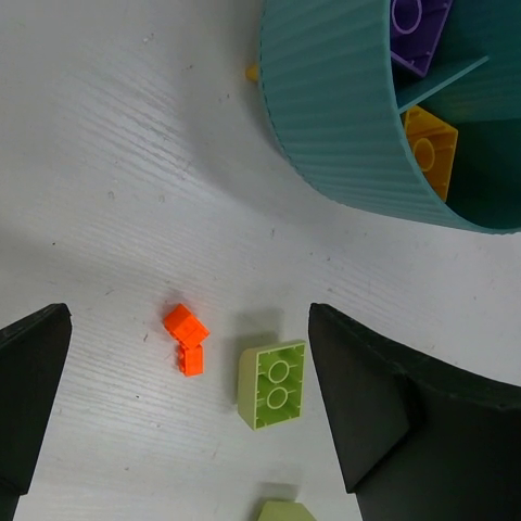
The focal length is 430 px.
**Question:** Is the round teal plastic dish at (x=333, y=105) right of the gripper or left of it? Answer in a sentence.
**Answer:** Pretty sure it's right.

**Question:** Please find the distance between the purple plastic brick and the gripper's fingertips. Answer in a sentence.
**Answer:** I estimate 12.4 cm.

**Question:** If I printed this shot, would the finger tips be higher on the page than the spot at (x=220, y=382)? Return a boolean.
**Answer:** True.

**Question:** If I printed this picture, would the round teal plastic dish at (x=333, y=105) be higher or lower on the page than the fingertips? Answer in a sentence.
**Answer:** The round teal plastic dish at (x=333, y=105) is higher in the picture.

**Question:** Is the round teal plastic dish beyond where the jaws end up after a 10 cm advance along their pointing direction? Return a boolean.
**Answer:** false

